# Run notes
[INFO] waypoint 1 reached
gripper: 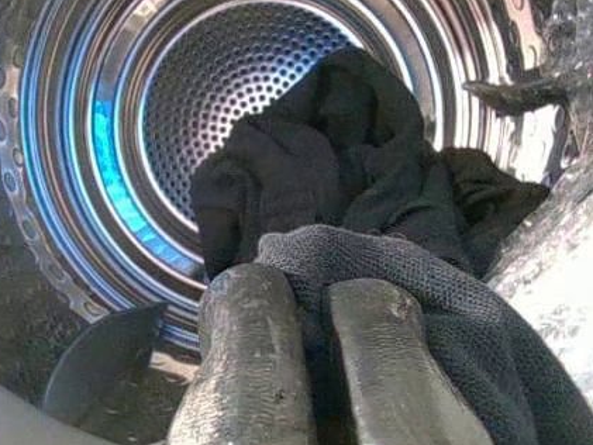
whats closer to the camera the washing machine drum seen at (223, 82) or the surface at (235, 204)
the surface at (235, 204)
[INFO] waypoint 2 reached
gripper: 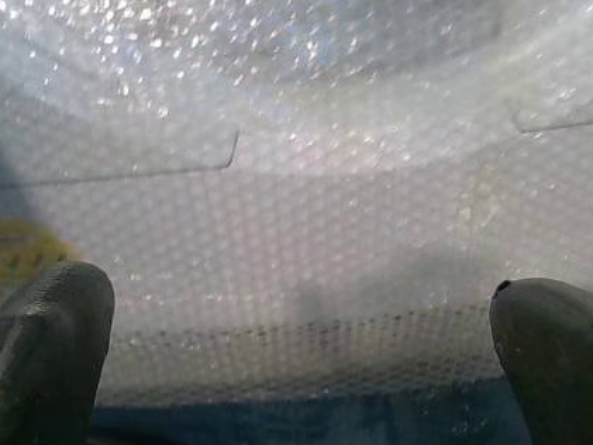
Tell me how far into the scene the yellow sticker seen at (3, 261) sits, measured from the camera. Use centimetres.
30 centimetres
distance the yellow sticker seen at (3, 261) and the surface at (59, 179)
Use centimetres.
7 centimetres
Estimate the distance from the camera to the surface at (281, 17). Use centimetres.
25 centimetres
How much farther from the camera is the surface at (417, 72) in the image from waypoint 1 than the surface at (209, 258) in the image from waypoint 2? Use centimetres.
39 centimetres
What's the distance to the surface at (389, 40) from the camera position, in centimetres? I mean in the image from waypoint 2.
26 centimetres
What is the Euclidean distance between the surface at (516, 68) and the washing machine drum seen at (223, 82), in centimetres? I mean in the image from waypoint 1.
35 centimetres
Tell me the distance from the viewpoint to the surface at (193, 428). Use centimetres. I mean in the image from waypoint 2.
38 centimetres
